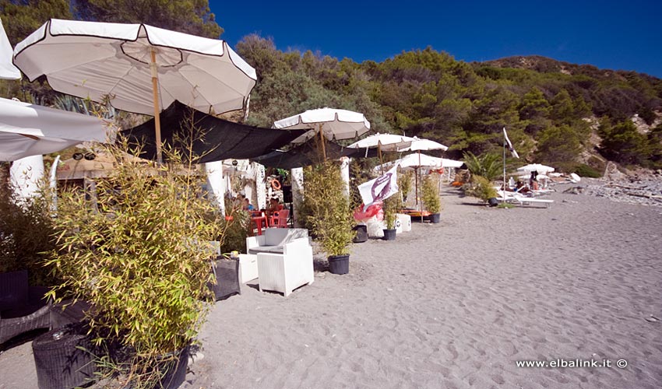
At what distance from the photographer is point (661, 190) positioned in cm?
1802

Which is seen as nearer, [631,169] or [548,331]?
[548,331]

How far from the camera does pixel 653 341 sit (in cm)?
263

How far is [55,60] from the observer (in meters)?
2.80

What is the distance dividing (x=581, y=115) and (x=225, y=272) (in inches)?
1770

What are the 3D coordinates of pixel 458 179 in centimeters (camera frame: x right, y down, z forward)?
(967, -115, 2469)

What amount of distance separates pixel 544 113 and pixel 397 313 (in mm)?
37131

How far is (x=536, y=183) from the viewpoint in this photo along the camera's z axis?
17812mm

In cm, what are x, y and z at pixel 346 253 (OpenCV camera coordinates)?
(22, 86, 473)

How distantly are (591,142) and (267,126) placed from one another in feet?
132

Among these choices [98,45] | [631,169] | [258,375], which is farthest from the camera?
[631,169]

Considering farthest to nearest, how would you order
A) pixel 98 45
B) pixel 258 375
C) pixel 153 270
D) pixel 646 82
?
pixel 646 82
pixel 98 45
pixel 258 375
pixel 153 270

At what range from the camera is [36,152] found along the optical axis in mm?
2980

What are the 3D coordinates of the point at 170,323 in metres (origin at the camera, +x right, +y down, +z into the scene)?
(-0.96, 0.77, 1.95)

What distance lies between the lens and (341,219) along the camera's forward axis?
4707 millimetres

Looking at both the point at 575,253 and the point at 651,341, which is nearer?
the point at 651,341

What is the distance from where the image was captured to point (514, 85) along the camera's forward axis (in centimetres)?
3934

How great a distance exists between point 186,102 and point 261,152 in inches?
56.7

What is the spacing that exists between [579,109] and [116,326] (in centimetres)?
4593

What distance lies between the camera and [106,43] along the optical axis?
2738 millimetres

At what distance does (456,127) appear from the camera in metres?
26.5

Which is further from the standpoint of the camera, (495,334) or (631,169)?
(631,169)

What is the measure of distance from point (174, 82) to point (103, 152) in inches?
84.1
